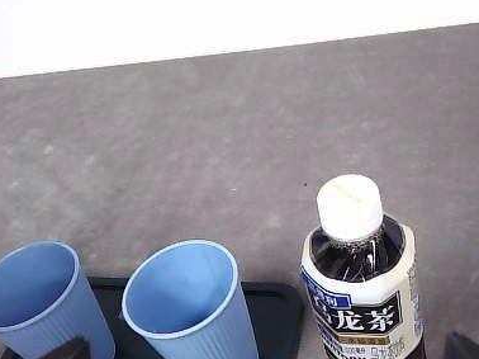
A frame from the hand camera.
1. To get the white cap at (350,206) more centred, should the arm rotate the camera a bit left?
No
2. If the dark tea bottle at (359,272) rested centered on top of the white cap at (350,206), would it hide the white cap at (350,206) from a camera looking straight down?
Yes
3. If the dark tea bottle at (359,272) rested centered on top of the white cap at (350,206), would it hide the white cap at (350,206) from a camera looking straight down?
Yes
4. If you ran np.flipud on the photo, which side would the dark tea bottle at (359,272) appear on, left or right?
Right
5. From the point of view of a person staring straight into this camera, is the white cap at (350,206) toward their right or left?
Left
